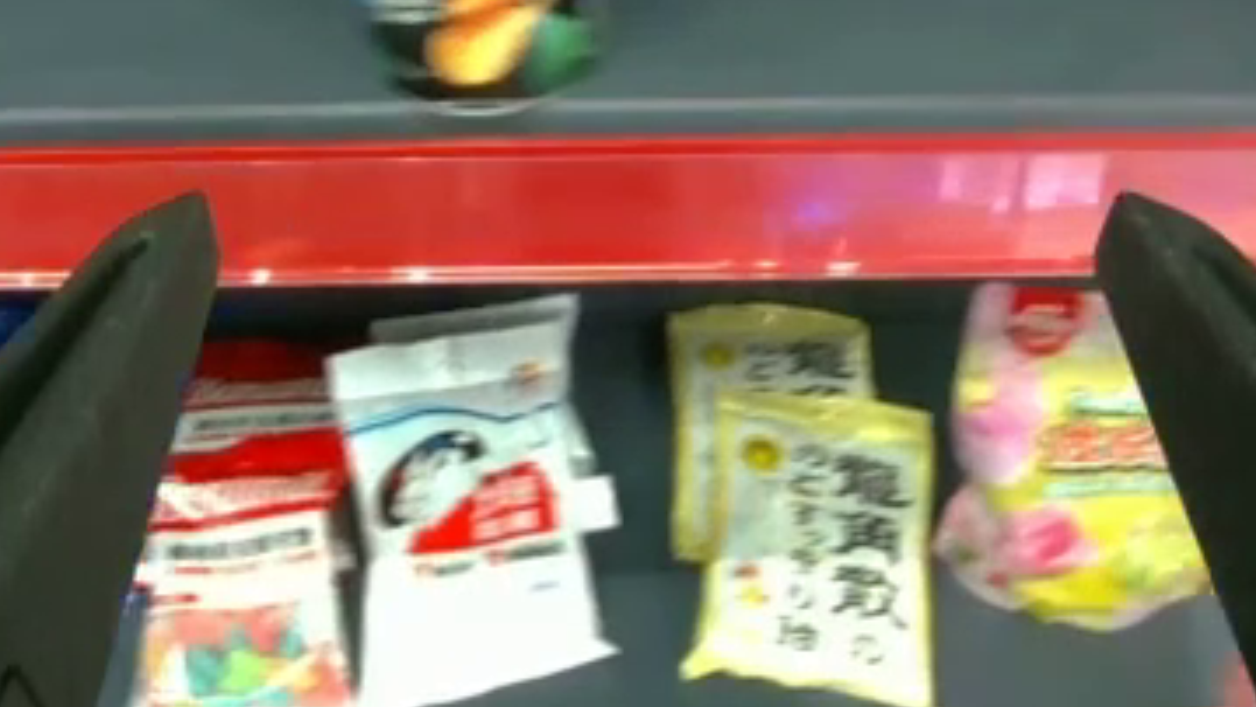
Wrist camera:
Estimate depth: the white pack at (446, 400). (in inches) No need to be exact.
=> 28 inches
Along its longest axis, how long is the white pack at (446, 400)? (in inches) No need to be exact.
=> 8 inches
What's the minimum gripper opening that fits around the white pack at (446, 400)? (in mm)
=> 118 millimetres
